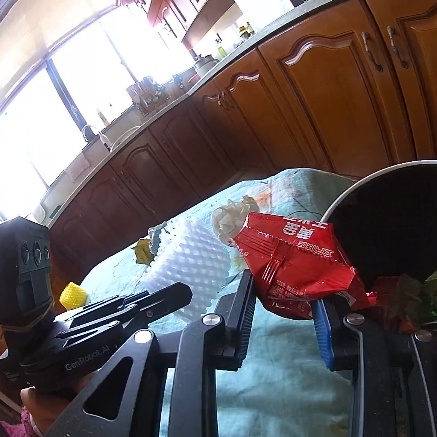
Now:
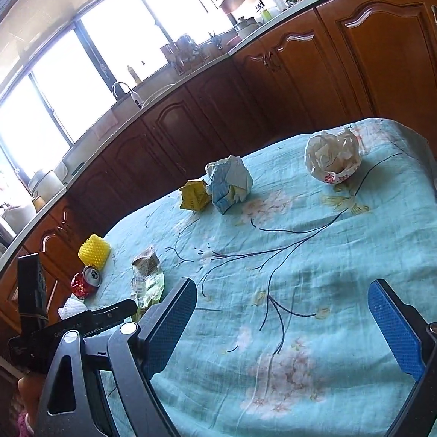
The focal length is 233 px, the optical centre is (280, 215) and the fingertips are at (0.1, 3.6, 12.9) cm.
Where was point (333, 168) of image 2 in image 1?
[234, 234]
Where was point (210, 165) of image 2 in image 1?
[151, 229]
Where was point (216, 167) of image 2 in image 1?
[154, 232]
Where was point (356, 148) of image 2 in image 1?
[253, 215]
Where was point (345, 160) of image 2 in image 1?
[241, 228]
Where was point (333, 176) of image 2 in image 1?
[232, 242]
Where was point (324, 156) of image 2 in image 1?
[225, 225]
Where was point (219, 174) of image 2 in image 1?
[155, 239]
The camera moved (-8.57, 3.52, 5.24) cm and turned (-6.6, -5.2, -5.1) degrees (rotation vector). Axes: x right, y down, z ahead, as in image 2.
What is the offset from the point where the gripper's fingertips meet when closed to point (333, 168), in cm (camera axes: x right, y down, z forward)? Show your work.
Match in image 1: (234, 234)
Lens distortion: small
Corrected for the turn = (234, 234) rotated by (6.6, 5.2, 5.1) degrees = (255, 204)
Parallax in x = 255 - 333 = -78 px
Pixels from centre = 255 - 280 = -25 px
Depth = (focal length · move right - pixels from centre · move ahead) / parallax = (233 · (-8.57) - (-25) · 5.24) / (-78) = (-1996.81 - (-131)) / (-78) = -1865.81 / (-78) = 23.9 cm
Right of the camera ≈ 5.7 cm
Down from the camera ≈ -5.0 cm
Offset = (right, down, depth) - fingertips = (5.7, -5.0, 23.9) - (0.1, 3.6, 12.9) = (5.6, -8.6, 11.0) cm
Between the fingers? no
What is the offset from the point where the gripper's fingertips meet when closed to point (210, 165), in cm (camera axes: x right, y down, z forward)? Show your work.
Match in image 1: (151, 229)
Lens distortion: too large to triangulate
Depth ≈ 31.0 cm
Right of the camera ≈ -9.8 cm
Down from the camera ≈ -6.9 cm
Offset = (right, down, depth) - fingertips = (-9.8, -6.9, 31.0) - (0.1, 3.6, 12.9) = (-9.9, -10.5, 18.1) cm
Between the fingers? no
